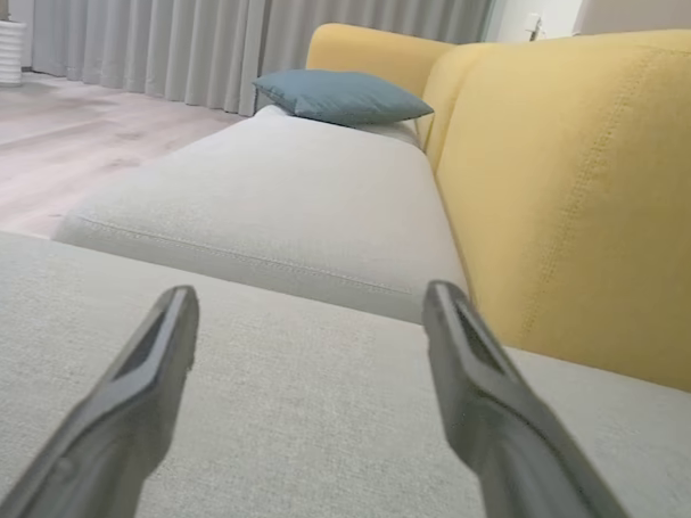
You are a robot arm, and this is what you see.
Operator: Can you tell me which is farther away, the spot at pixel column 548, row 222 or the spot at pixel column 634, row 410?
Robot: spot at pixel column 548, row 222
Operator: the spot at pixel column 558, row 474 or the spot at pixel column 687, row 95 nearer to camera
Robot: spot at pixel column 558, row 474
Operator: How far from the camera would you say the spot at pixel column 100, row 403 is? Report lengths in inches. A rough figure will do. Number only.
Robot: 3
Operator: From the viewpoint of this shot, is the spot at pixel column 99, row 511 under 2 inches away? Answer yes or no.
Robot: no
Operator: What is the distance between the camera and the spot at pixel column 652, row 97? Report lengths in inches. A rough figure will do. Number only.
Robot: 22
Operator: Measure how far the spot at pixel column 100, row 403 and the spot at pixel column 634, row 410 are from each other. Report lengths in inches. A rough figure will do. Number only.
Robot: 18
